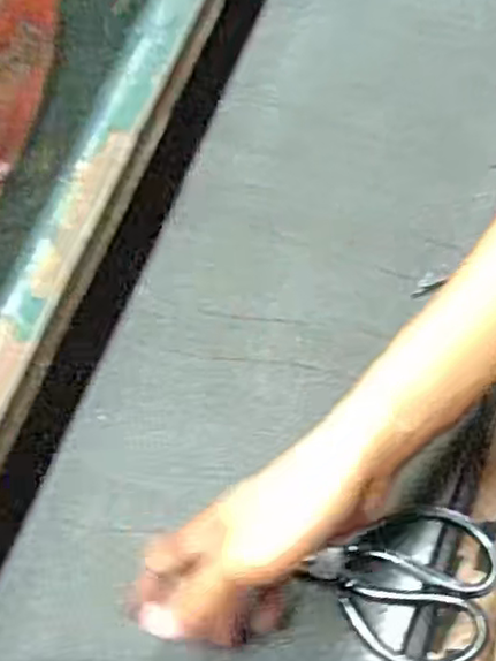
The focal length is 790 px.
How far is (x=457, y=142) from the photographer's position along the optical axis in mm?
612

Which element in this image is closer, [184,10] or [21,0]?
[21,0]

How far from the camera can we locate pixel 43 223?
0.520 metres

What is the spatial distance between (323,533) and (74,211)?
0.270 m

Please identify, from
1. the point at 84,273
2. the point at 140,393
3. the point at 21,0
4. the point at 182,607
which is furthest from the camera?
the point at 140,393

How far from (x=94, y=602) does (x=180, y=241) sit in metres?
0.263

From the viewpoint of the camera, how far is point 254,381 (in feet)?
1.863

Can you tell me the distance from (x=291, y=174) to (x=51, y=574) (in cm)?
33.8

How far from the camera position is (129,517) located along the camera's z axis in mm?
544

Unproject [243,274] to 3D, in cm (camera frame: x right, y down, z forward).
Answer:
(0.0, -3.8, 59.7)

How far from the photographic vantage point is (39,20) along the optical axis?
1.581ft

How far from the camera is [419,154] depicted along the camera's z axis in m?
0.619

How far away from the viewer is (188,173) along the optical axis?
639 millimetres

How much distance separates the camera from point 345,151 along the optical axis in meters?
0.634

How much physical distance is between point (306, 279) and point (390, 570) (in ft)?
0.722

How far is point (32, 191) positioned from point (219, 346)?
156 mm

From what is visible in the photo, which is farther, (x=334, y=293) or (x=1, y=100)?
(x=334, y=293)

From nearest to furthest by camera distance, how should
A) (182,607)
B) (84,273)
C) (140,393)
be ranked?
(182,607)
(84,273)
(140,393)

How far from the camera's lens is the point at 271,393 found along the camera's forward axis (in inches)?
22.16

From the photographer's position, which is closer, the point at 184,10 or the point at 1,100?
the point at 1,100

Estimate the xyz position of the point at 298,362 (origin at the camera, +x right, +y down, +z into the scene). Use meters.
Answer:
(0.038, 0.024, 0.566)

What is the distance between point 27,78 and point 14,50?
0.055 ft

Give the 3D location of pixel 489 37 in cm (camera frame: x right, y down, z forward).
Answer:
(19.2, -22.7, 63.2)
